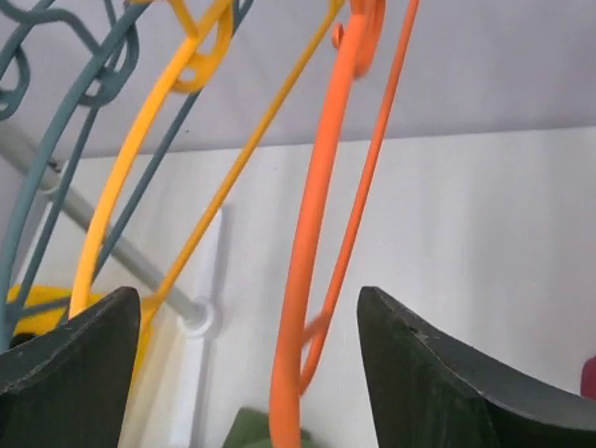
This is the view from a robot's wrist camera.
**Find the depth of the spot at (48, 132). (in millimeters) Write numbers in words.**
two hundred sixty-six millimetres

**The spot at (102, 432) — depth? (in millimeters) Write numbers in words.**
one hundred nine millimetres

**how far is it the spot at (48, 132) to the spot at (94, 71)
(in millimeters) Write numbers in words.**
forty-one millimetres

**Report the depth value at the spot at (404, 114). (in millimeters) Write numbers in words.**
seven hundred sixty-one millimetres

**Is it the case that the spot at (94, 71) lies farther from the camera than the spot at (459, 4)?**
no

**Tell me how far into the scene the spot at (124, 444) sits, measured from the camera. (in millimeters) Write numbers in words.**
six hundred sixty-six millimetres

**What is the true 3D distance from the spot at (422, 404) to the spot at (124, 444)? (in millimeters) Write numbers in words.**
six hundred seventy-three millimetres

